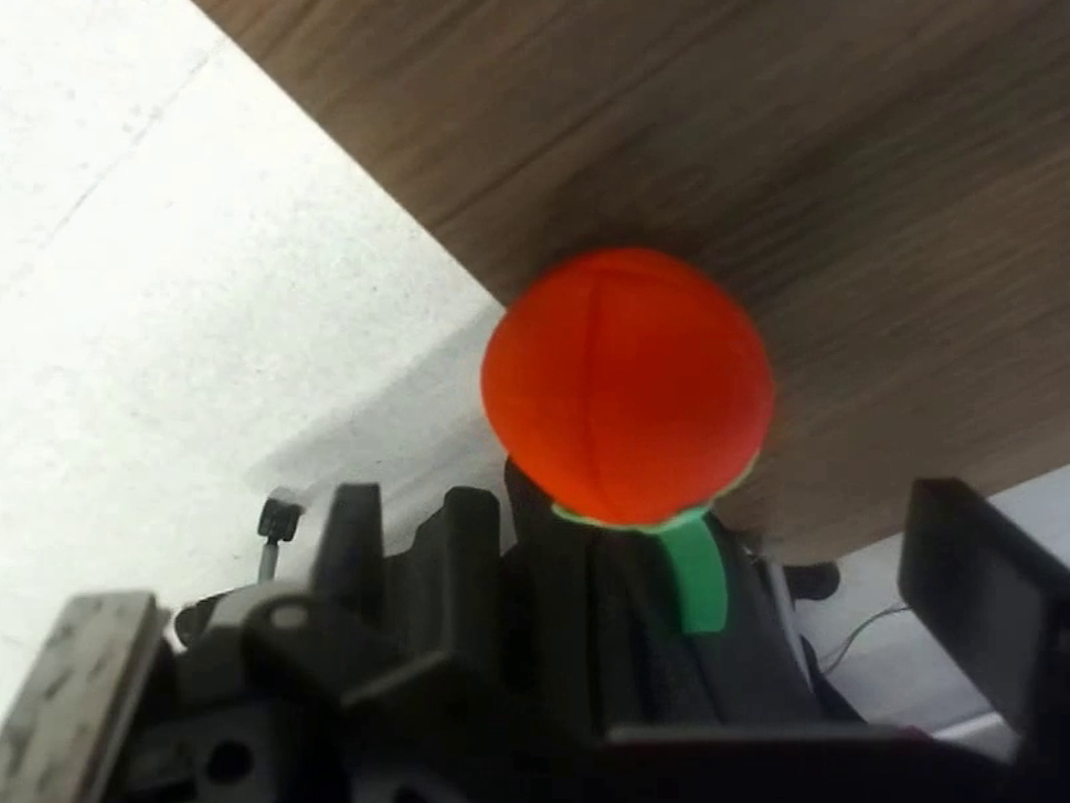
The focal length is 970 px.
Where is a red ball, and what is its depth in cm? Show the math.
Position in the image: (628, 382)
Opposite edges: (530, 287), (731, 487)
Size in pixels = sqrt((731 - 530)^2 + (487 - 287)^2) = 284 px
Physical size ≈ 5.2 cm
Distance from the camera = focal length * physical size / size in pixels = 970 * 5.2 / 284 = 17.8 cm
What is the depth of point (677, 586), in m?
0.229
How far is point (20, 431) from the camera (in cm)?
125.9
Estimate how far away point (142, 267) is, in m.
1.074
